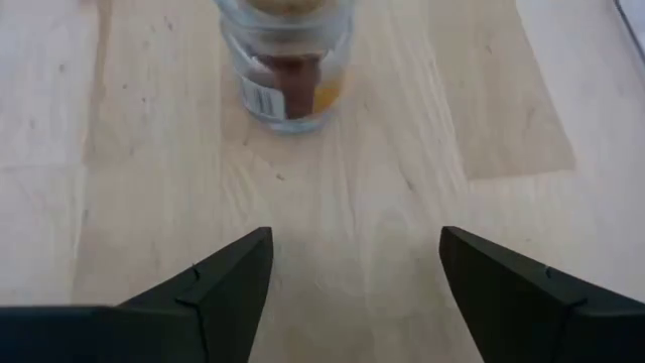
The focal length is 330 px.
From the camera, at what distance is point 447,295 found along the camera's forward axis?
0.113m

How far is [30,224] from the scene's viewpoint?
11.2cm

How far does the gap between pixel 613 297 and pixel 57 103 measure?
0.182m

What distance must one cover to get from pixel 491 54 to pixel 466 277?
0.367 feet

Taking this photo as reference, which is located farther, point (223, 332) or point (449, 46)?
point (449, 46)

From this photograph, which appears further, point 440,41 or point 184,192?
point 440,41

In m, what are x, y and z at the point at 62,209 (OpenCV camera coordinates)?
(-0.093, 0.009, 0.114)

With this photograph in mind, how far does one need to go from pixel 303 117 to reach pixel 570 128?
0.381ft

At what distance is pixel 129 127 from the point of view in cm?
12.6

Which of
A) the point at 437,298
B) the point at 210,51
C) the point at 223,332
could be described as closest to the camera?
the point at 223,332

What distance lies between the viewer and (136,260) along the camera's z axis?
11.0 cm

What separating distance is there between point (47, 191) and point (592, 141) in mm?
217

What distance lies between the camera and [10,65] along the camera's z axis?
13.3 cm

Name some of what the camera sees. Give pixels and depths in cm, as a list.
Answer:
- jar (285, 62): 9.7 cm

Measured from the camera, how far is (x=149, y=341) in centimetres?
4.5

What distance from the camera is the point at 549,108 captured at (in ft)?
0.467

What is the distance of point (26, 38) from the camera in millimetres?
137

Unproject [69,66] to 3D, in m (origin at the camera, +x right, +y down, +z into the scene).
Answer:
(-0.106, -0.049, 0.134)
